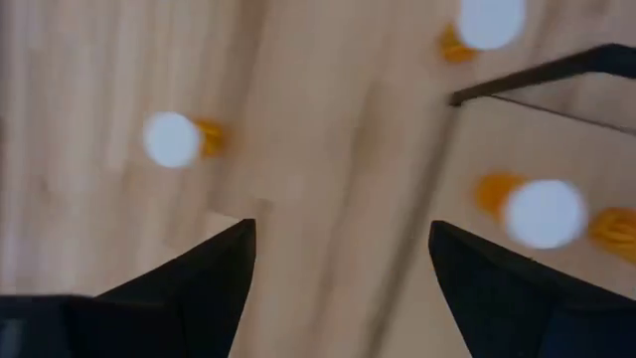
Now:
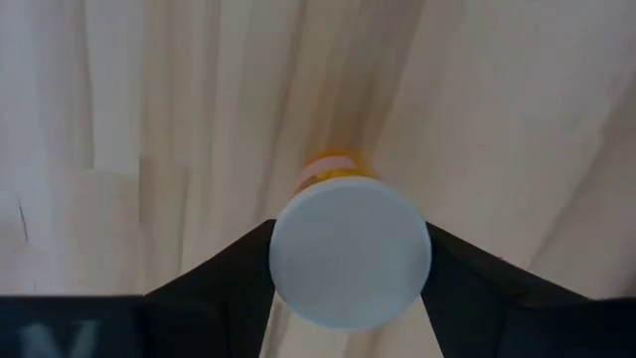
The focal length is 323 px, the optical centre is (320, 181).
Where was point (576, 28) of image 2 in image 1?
[324, 103]
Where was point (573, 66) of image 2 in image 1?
[328, 120]
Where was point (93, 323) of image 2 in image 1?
on the gripper
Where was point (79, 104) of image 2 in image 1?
[105, 137]
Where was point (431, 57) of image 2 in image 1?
[259, 116]
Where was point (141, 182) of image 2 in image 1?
[127, 175]
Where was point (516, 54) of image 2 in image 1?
[298, 114]
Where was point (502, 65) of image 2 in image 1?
[293, 119]
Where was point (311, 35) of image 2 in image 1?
[205, 107]
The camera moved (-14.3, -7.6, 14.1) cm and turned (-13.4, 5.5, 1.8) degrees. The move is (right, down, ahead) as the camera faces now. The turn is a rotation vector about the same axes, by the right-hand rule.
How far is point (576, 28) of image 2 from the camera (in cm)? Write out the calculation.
In image 1: (324, 103)
Lens distortion: small
With the camera's turn undone = (324, 103) rotated by (13.4, -5.5, -1.8) degrees = (288, 16)
Disparity in x = 288 − 576 = -288 px
Pixels from centre = 288 − 320 = -32 px
Depth = (focal length × move right − pixels from centre × move ahead) ÷ disparity = (323 × (-14.3) − (-32) × 14.1) ÷ (-288) = (-4618.9 − (-451.2)) ÷ (-288) = -4167.7 ÷ (-288) = 14.5 cm
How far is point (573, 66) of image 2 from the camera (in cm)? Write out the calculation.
In image 1: (328, 120)
Lens distortion: small
With the camera's turn undone = (328, 120) rotated by (13.4, -5.5, -1.8) degrees = (293, 36)
Disparity in x = 293 − 573 = -280 px
Pixels from centre = 293 − 320 = -27 px
Depth = (focal length × move right − pixels from centre × move ahead) ÷ disparity = (323 × (-14.3) − (-27) × 14.1) ÷ (-280) = (-4618.9 − (-380.7)) ÷ (-280) = -4238.2 ÷ (-280) = 15.1 cm
